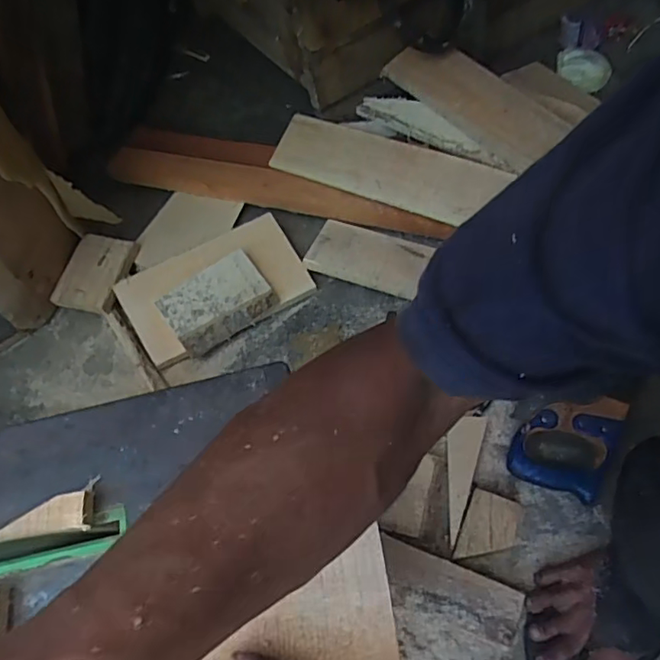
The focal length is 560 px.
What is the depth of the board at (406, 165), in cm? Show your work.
Opposite edges: (282, 135), (490, 201)
True size ≈ 33.3 cm
Apparent size = sqrt((490 - 282)^2 + (201 - 135)^2) = 218 px
Depth = focal length * true size / apparent size = 560 * 33.3 / 218 = 85.5 cm
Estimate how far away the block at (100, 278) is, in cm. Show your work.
Opposite edges: (114, 238), (76, 310)
True size ≈ 12.5 cm
Apparent size = sqrt((114 - 76)^2 + (310 - 238)^2) = 81 px
Depth = focal length * true size / apparent size = 560 * 12.5 / 81 = 86.4 cm
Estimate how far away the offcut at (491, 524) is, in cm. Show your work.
Opposite edges: (479, 488), (454, 559)
True size ≈ 8.6 cm
Apparent size = sqrt((479 - 454)^2 + (559 - 488)^2) = 75 px
Depth = focal length * true size / apparent size = 560 * 8.6 / 75 = 64.2 cm
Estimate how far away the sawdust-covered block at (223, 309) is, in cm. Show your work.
Opposite edges: (173, 331), (262, 274)
True size ≈ 15.2 cm
Apparent size = sqrt((262 - 173)^2 + (331 - 274)^2) = 106 px
Depth = focal length * true size / apparent size = 560 * 15.2 / 106 = 80.3 cm
